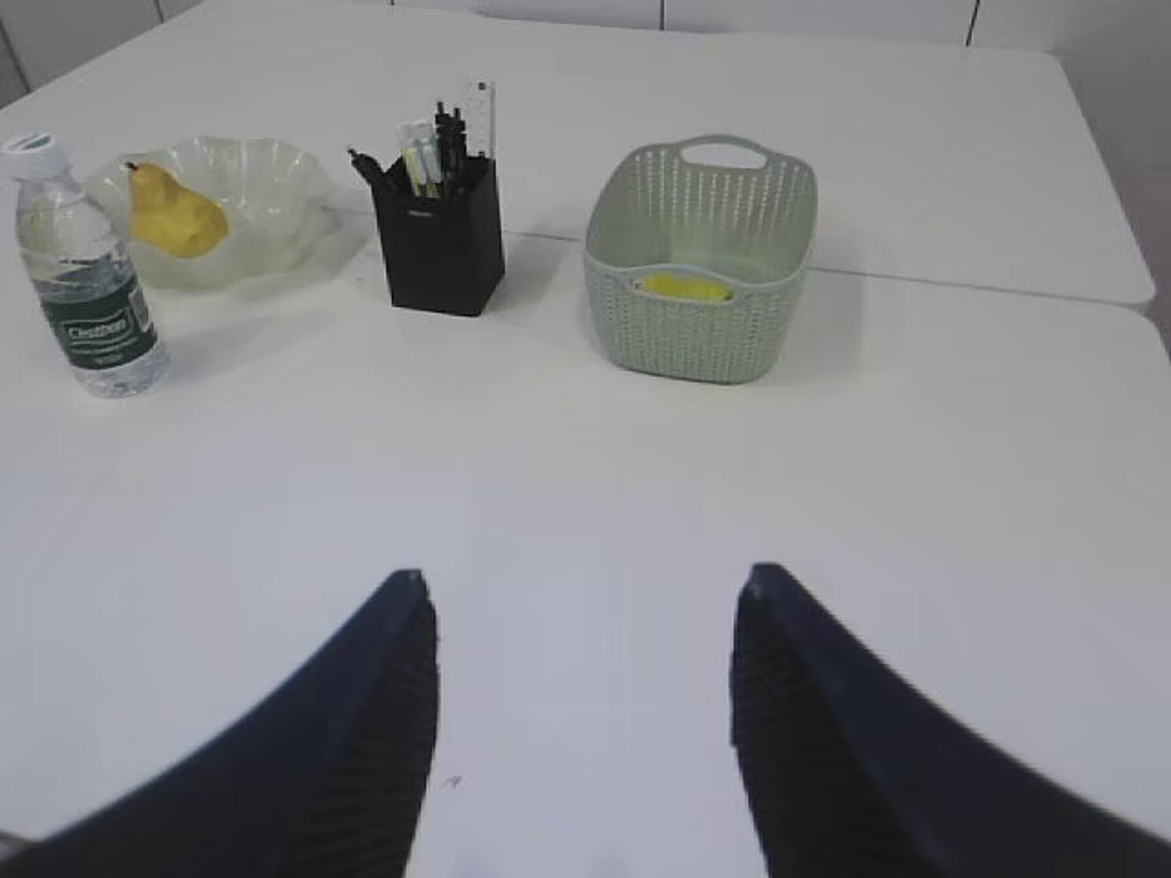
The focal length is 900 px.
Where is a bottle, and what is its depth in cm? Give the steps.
Location: (75, 255)
Endpoints: (29, 136), (128, 394)
Span in pixels = sqrt((128 - 29)^2 + (394 - 136)^2) = 276 px
Real span: about 17.4 cm
Distance = focal length * real span / span in pixels = 900 * 17.4 / 276 = 56.7 cm
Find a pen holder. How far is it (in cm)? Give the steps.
Location: (441, 242)
Endpoints: (382, 242), (500, 232)
Span in pixels = sqrt((500 - 382)^2 + (242 - 232)^2) = 118 px
Real span: about 9.2 cm
Distance = focal length * real span / span in pixels = 900 * 9.2 / 118 = 70.2 cm
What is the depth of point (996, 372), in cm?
63.4
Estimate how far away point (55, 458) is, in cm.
58.3
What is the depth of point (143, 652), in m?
0.468
